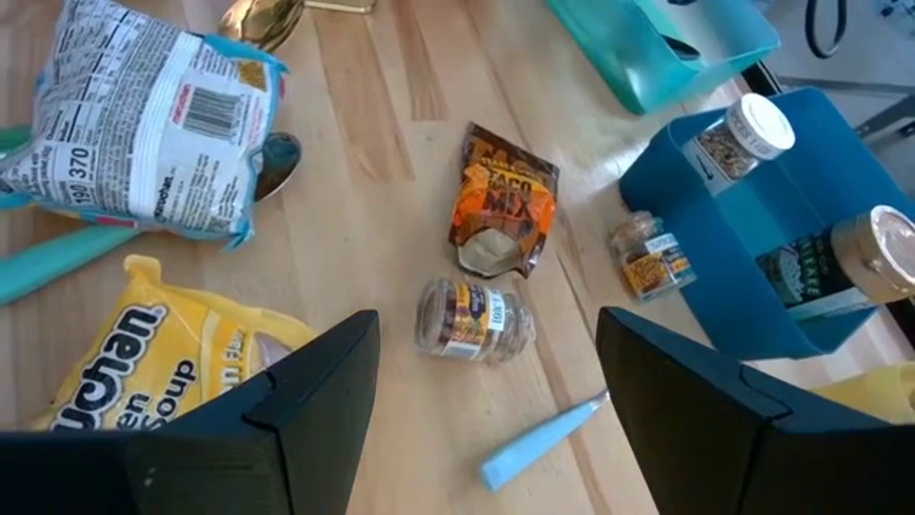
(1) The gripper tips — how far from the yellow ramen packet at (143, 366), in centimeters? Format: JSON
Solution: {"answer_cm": 14.7}
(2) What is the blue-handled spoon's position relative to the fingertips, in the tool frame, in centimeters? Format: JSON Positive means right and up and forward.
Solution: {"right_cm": 4.3, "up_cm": -13.3, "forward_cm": 11.3}
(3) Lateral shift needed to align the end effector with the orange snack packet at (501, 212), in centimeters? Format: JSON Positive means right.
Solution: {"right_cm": 1.7}
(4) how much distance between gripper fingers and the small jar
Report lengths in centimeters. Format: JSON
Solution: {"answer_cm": 13.2}
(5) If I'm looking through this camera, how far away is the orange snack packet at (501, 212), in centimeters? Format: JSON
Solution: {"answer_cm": 29.2}
